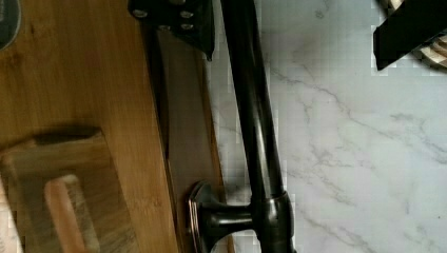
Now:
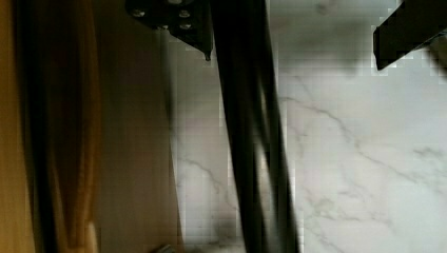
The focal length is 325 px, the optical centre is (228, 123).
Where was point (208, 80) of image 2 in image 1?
hidden
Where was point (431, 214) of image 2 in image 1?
[404, 161]
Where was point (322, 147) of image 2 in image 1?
[323, 115]
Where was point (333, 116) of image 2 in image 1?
[331, 93]
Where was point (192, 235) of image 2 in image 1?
[233, 180]
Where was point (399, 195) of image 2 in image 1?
[379, 148]
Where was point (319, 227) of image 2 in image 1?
[322, 172]
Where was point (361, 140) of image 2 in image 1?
[351, 110]
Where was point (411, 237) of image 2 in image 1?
[389, 178]
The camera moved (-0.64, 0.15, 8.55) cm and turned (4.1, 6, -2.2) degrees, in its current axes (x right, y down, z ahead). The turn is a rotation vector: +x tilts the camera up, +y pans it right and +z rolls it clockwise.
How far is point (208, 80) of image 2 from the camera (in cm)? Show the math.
Same point in image 1: hidden, so can't triangulate
Depth ≈ 20.6 cm
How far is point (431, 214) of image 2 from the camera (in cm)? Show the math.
Same point in image 1: (404, 161)
Lens distortion: small
Without the rotation = (404, 161) rotated by (-4.1, -6, 2.2) degrees = (362, 188)
Shift in x = 362 − 431 = -69 px
Pixels from centre = 362 − 228 = 134 px
Depth = (focal length × move right − pixels from centre × move ahead) / shift = (325 × (-0.64) − 134 × 8.55) / (-69) = (-208 − 1145.7) / (-69) = -1353.7 / (-69) = 19.6 cm
